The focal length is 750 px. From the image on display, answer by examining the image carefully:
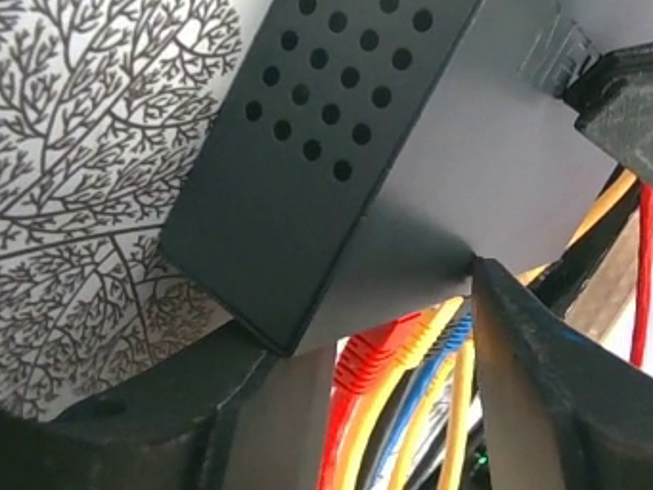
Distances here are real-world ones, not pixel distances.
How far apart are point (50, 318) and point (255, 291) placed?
0.99 inches

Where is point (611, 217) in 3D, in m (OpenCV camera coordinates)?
(0.116, -0.011, 0.297)

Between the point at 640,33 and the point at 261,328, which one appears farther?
the point at 640,33

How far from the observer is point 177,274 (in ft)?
0.374

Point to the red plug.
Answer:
(380, 358)

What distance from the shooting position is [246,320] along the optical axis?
102 mm

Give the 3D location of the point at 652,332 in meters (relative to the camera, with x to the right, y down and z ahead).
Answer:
(0.318, 0.086, 0.714)

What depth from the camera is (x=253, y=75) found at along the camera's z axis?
9.6 centimetres

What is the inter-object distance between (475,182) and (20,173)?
0.069 metres

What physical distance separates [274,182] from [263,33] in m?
0.019

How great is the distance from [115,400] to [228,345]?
0.020 metres

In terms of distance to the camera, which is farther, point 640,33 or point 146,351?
point 640,33

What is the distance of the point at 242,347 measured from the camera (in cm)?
9.8

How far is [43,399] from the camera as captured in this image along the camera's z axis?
0.348ft

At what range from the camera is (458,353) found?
229mm

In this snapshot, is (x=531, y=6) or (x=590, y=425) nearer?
(x=590, y=425)

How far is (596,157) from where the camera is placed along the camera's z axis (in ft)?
0.591

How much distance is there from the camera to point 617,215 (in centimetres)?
29.6
